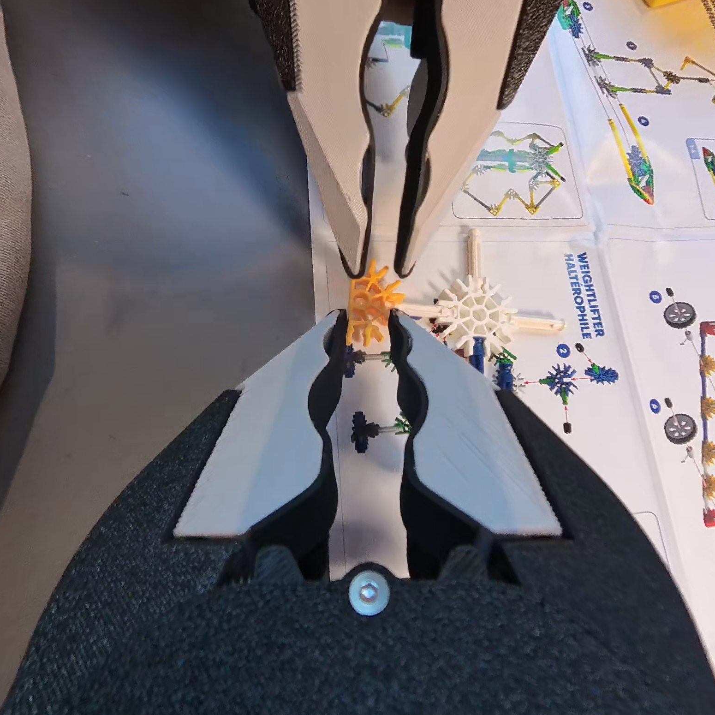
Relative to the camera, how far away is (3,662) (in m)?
0.12

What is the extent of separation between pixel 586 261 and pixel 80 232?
0.23m

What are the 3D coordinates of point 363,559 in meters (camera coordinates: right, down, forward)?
(0.003, 0.076, 0.142)

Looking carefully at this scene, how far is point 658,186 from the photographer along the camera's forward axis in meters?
0.20

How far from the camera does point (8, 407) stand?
14.0cm

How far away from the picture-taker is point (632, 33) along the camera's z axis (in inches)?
8.60

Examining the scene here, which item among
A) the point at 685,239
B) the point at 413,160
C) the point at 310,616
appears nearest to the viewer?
the point at 310,616

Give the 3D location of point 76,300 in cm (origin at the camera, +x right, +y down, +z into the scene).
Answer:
(-10.9, -2.2, 15.1)

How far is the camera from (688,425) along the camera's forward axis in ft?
0.55

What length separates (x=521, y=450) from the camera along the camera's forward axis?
7.7cm

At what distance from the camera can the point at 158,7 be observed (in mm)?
184

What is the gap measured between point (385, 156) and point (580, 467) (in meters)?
0.17

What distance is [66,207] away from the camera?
0.16 m

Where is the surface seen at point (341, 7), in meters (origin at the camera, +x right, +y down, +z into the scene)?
(-0.004, -0.092, 0.097)

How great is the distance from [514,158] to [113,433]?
22.2cm

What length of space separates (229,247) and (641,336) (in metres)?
0.20

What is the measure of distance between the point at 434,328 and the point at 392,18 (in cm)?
12.2

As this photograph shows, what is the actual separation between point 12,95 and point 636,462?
0.984ft

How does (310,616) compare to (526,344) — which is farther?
(526,344)

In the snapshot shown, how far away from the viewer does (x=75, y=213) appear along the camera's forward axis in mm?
158

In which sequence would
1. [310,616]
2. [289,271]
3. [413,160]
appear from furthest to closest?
[289,271], [413,160], [310,616]

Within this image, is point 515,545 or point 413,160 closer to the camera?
point 515,545
